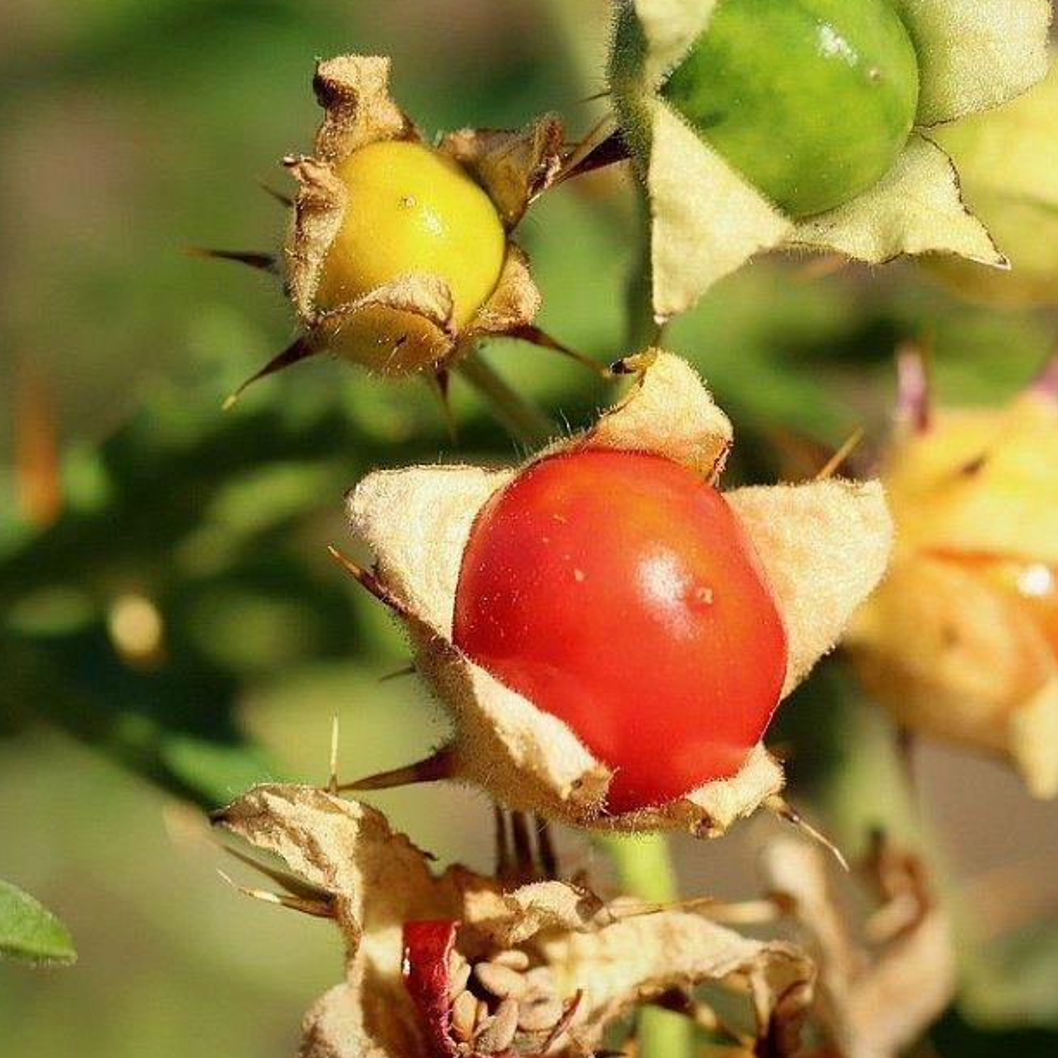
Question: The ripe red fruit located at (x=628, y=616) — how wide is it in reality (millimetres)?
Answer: 16 millimeters

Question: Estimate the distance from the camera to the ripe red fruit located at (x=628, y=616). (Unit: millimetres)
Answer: 143 millimeters

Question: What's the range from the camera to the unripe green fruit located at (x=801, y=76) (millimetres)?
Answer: 149 millimeters

